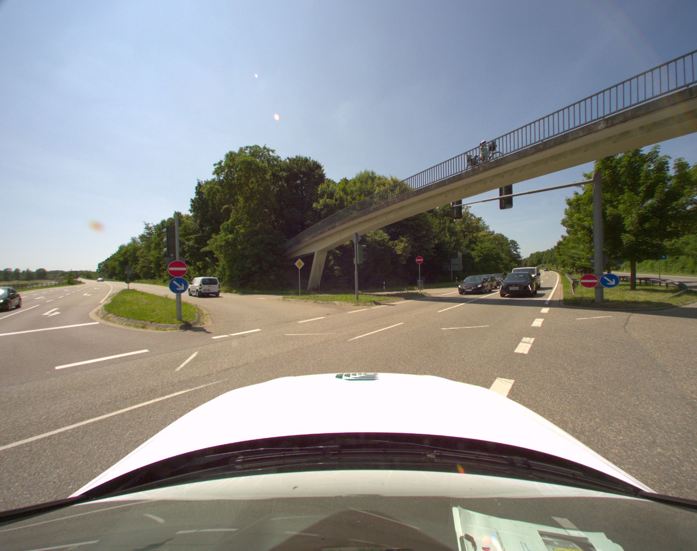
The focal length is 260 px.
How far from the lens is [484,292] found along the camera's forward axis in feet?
64.2

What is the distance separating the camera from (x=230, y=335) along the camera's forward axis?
24.9ft

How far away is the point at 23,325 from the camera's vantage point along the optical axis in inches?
412

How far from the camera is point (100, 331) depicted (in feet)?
28.6

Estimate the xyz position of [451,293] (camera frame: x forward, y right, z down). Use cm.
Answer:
(2181, 824, 159)

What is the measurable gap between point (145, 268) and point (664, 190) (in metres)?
96.0

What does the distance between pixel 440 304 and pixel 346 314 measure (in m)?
5.20

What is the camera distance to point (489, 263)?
207 feet

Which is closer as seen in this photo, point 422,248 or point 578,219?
point 578,219

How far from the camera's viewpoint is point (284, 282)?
30287 millimetres

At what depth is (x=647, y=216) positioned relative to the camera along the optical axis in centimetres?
1459

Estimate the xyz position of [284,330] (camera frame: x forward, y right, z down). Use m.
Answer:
(8.23, -2.17, 1.75)

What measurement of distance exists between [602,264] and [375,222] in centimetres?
2199

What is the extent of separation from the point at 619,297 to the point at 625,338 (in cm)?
948

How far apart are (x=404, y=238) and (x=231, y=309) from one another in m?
23.6

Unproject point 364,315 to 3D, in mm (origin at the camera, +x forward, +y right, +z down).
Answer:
(10668, 461, 1684)

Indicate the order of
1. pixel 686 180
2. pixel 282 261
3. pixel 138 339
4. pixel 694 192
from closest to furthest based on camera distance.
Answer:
pixel 138 339, pixel 694 192, pixel 686 180, pixel 282 261

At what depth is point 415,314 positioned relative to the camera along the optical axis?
35.1ft

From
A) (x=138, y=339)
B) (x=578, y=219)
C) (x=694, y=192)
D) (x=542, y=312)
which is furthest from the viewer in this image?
(x=578, y=219)

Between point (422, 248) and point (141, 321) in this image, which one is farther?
point (422, 248)

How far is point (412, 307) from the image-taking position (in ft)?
42.5

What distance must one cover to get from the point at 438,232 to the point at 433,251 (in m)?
3.25
